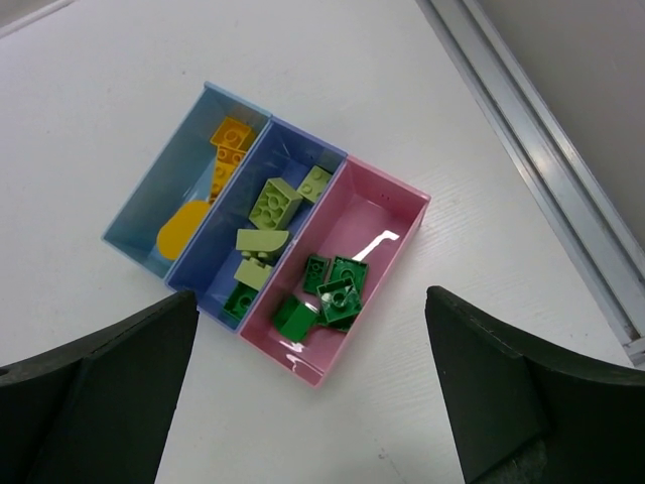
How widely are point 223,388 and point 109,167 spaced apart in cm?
27.0

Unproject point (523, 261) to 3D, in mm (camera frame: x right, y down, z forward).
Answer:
(177, 15, 353)

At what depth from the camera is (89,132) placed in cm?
44.9

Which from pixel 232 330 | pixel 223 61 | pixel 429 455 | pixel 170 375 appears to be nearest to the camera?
pixel 170 375

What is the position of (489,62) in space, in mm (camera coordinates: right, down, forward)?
(173, -192, 415)

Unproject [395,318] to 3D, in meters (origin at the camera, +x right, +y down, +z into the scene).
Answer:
(0.064, 0.066, 0.358)

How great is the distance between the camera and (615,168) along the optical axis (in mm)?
365

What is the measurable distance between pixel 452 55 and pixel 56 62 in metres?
0.465

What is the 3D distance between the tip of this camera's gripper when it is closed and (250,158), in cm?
21.4

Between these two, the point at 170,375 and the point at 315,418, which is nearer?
the point at 170,375

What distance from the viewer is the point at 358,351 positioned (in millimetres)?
357

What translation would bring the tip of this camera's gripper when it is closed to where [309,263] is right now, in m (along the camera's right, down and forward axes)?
(-0.008, -0.002, 0.209)

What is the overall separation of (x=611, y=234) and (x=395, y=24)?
0.986 ft

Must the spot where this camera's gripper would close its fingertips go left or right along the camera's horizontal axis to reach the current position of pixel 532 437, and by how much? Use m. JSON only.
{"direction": "right", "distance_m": 0.043}

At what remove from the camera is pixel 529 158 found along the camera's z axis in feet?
1.274

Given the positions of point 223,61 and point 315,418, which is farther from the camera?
point 223,61

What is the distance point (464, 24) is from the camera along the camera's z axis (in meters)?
0.429

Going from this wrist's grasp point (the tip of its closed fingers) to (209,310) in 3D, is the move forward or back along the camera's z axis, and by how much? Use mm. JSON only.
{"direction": "forward", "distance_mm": 173}

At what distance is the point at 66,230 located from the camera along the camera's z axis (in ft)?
1.399

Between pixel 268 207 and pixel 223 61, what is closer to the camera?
pixel 268 207

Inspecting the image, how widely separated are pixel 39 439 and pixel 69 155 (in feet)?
1.536

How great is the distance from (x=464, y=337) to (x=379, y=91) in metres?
0.353

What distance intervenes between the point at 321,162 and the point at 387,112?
0.319 feet

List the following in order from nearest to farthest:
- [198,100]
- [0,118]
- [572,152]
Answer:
[198,100] → [572,152] → [0,118]

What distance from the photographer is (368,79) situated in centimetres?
41.3

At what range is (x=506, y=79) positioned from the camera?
0.414 metres

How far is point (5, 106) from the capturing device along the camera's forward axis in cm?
47.6
